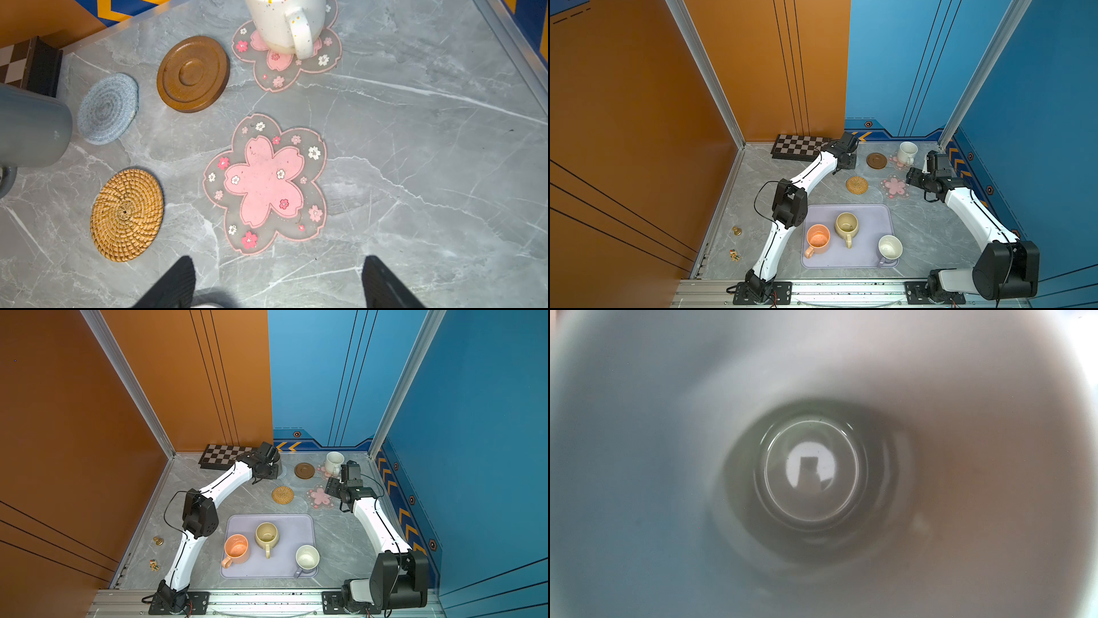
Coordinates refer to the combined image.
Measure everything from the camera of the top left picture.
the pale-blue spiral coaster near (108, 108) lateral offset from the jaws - Left 10.3 inches.
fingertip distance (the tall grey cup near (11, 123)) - 11.5 inches.
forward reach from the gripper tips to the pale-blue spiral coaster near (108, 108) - 10.2 inches.
